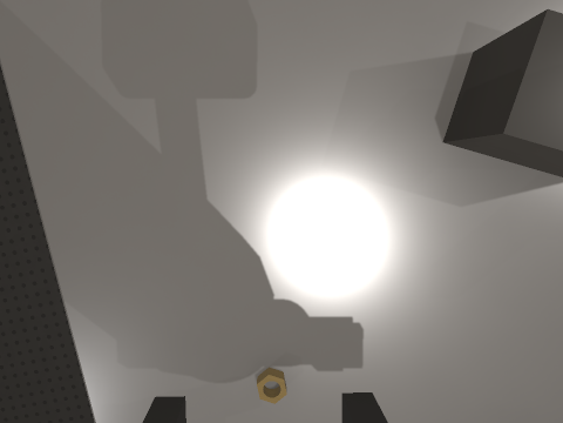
- the depth at the block at (x=555, y=100) (meters)? Roughly is fine.
- 0.12 metres
- The block at (x=555, y=100) from the nut at (x=271, y=393), distance (meters)? Roughly is fine.
- 0.16 metres
- Is the point at (x=99, y=47) out past 0.07 metres from the camera?
- yep
- Quick check: how far is the point at (x=425, y=223) from the point at (x=86, y=189) (meters)? Roughly is fine.
- 0.16 metres
- If you measured straight from the point at (x=94, y=367) to the point at (x=102, y=326) with a ruler, what would you get (meters)? Roughly is fine.
- 0.02 metres
- what is distance of the nut at (x=271, y=393) to the camera
(Unit: meters) Roughly is fine.
- 0.18 metres
